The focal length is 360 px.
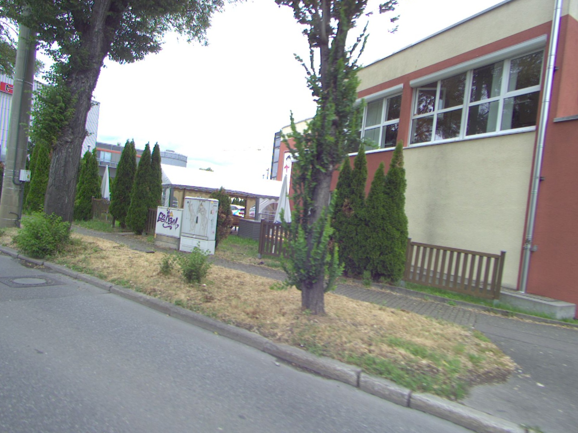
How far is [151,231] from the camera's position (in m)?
12.8

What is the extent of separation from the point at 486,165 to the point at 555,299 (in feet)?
11.0

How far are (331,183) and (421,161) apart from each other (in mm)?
6891

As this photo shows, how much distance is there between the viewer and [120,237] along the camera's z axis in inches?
499

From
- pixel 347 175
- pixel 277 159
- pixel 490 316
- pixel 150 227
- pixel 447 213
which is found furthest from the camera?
pixel 277 159

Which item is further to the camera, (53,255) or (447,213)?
(447,213)

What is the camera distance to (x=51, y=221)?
7955mm

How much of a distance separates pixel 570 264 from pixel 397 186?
373 cm

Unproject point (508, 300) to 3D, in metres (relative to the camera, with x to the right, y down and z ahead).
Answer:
(4.58, 1.70, 7.49)

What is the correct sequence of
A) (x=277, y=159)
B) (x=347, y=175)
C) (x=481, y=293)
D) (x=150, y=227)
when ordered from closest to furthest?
1. (x=481, y=293)
2. (x=347, y=175)
3. (x=150, y=227)
4. (x=277, y=159)

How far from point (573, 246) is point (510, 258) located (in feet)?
4.04

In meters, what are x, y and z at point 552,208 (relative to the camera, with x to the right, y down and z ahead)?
(5.62, -0.16, 7.70)

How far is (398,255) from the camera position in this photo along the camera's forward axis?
809 centimetres

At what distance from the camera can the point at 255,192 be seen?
1680cm

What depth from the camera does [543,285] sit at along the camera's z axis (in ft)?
25.4

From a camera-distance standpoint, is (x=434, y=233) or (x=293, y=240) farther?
(x=434, y=233)

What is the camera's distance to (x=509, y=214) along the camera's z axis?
846 centimetres

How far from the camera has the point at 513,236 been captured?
27.3ft

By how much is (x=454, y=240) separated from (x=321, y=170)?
649cm

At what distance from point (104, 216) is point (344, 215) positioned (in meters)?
10.9

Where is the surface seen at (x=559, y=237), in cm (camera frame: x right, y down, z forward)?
(565, 44, 753)

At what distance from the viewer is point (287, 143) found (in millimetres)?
5001

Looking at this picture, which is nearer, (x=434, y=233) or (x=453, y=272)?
(x=453, y=272)
